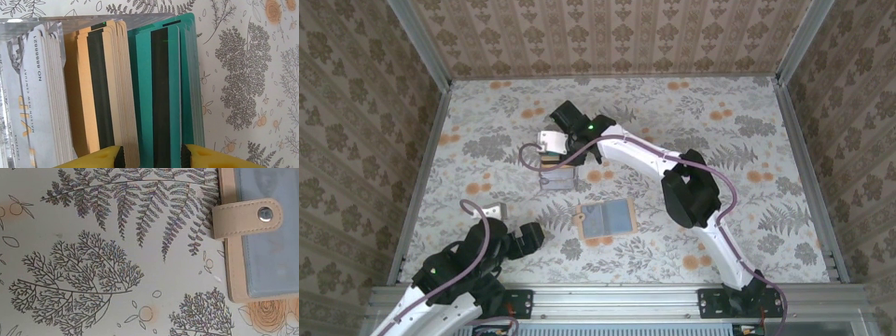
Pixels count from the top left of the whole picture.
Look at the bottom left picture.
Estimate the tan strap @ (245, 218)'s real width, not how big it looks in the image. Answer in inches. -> 0.8 inches.
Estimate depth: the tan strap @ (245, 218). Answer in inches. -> 9.0 inches.
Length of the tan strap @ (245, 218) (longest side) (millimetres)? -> 45 millimetres.
